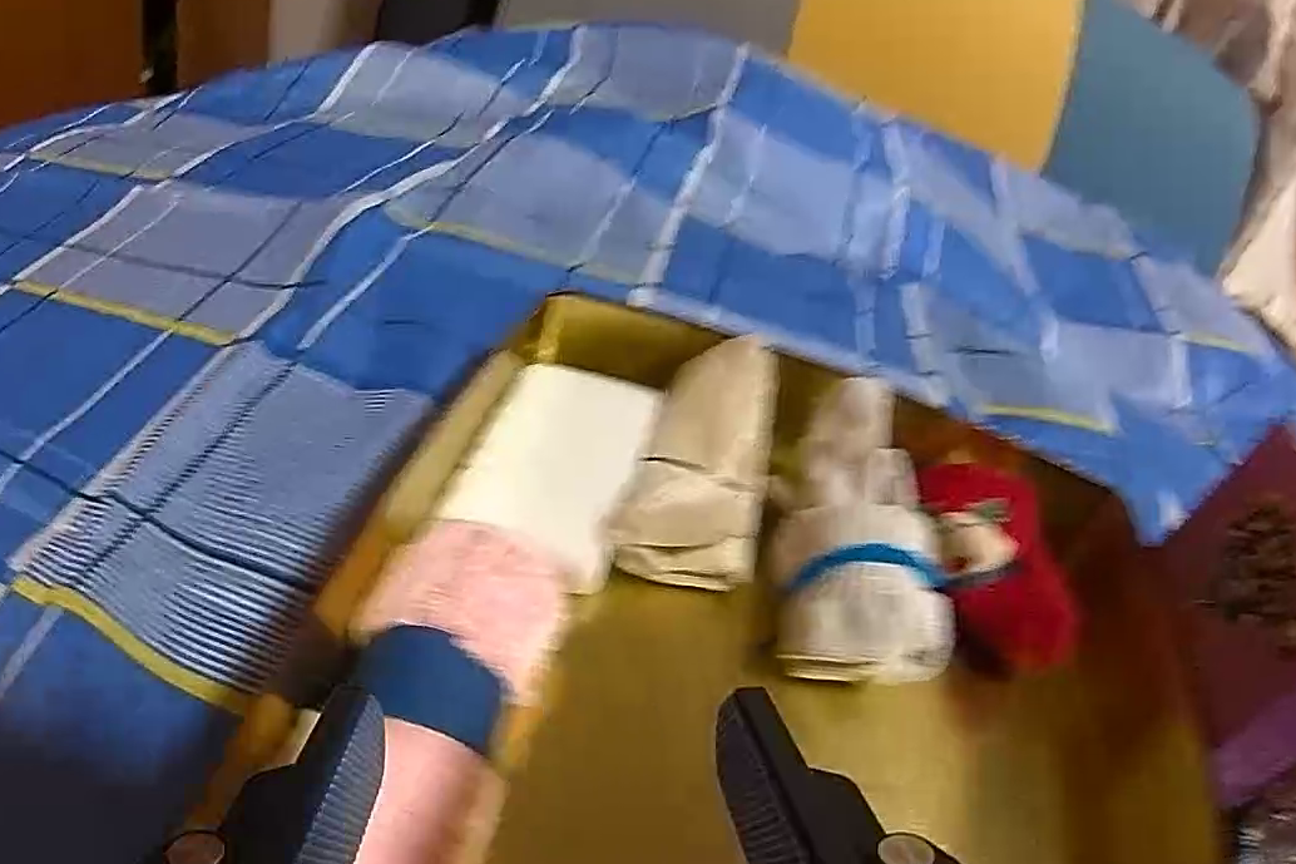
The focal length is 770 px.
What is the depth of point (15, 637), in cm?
20.3
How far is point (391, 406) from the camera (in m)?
0.312
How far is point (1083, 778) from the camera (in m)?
0.221
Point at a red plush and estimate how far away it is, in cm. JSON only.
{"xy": [1020, 613], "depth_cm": 24.3}
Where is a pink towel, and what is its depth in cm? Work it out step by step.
Pixel: (485, 584)
Edge pixels: (384, 568), (560, 632)
Size in pixels = sqrt((560 - 384)^2 + (632 - 568)^2) = 187 px
Actual size ≈ 5.2 cm
Distance from the camera = focal length * actual size / size in pixels = 770 * 5.2 / 187 = 21.4 cm
